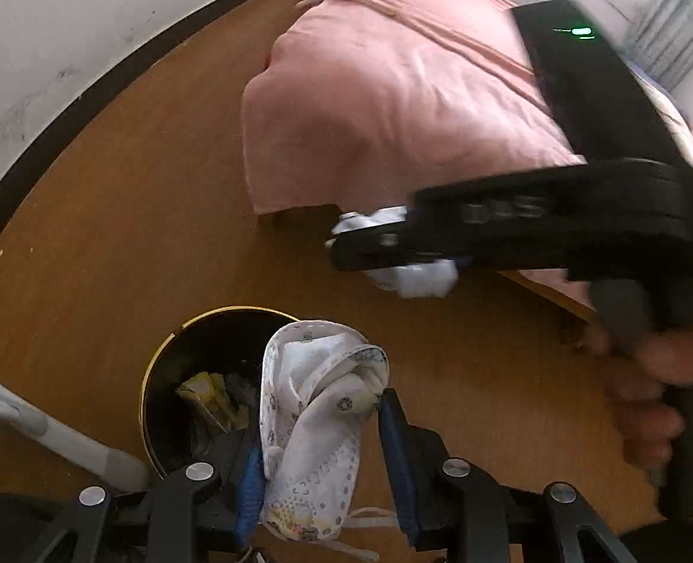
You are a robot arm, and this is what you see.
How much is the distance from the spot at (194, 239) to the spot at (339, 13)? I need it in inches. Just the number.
20.0
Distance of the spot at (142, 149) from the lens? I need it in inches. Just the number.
28.9
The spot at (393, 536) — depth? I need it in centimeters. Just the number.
51.5
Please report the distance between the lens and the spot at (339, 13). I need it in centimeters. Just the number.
49.8
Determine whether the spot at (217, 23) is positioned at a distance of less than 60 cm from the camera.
no
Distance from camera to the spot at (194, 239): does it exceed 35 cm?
yes
